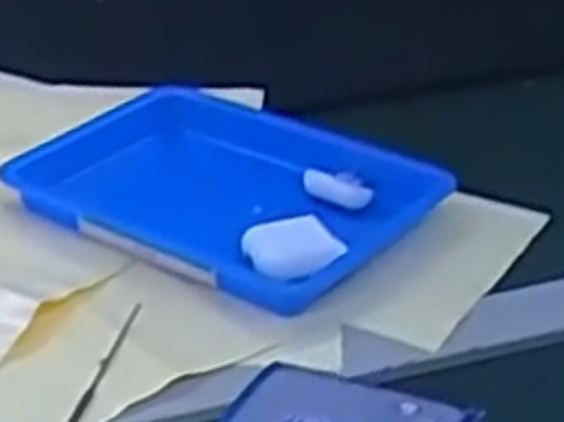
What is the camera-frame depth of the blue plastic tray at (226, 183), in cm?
77.3
